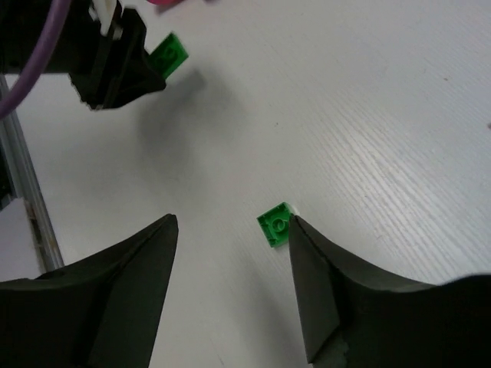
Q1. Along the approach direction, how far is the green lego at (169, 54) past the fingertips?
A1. ~24.1 cm

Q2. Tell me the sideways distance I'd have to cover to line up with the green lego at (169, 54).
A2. 7.9 cm left

